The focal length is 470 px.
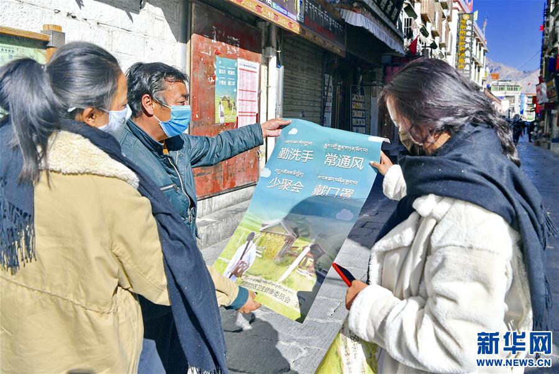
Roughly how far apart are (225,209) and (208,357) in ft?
16.7

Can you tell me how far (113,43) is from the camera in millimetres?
4605

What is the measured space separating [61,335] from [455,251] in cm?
118

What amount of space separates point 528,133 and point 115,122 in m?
55.7

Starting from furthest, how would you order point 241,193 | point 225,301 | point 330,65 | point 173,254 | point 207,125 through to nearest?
point 330,65 → point 241,193 → point 207,125 → point 225,301 → point 173,254

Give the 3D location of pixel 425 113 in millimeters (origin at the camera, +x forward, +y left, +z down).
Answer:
(1497, -461, -232)

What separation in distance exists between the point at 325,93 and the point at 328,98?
8.2 inches

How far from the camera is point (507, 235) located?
134cm

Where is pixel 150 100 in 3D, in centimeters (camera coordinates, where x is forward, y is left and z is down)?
(242, 66, -44)

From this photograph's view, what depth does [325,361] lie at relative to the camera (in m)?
1.71

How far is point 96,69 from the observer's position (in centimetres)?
152

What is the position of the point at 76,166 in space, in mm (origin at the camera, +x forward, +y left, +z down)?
(1362, 582, -58)

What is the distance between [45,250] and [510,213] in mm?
1337

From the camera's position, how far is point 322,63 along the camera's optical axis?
1108 centimetres

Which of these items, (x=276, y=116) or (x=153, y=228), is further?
(x=276, y=116)

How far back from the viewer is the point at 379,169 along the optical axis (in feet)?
6.83

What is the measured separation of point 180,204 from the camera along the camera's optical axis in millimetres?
2342

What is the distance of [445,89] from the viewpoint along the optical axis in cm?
148

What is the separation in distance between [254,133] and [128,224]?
1659 millimetres

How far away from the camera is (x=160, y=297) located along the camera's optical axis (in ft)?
5.38

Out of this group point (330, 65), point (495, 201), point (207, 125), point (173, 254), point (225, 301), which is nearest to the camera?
point (495, 201)

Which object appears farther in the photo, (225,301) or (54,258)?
(225,301)
